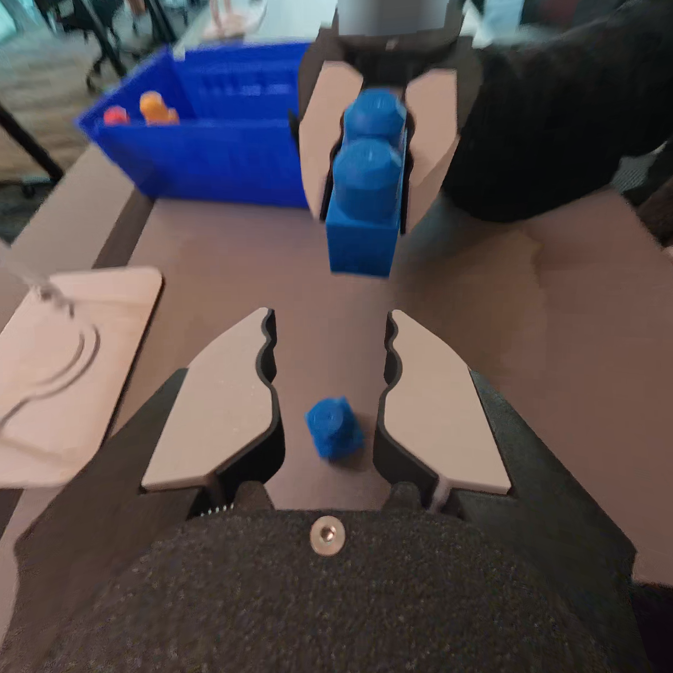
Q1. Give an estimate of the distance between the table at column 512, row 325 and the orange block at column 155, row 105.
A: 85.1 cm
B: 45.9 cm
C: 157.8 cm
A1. B

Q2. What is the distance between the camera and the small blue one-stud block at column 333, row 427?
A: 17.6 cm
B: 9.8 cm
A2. A

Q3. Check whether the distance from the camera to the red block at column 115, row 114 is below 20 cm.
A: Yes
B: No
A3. B

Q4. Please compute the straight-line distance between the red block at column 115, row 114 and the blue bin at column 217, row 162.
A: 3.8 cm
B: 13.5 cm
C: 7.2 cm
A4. B

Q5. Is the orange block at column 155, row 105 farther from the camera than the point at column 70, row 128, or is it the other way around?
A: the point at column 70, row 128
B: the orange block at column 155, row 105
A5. A

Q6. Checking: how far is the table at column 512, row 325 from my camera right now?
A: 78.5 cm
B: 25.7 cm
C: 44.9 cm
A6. B

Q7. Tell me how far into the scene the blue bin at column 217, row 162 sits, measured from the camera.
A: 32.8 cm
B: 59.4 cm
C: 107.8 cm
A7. A

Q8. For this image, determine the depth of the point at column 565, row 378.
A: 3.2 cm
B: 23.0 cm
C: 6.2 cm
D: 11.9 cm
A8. B

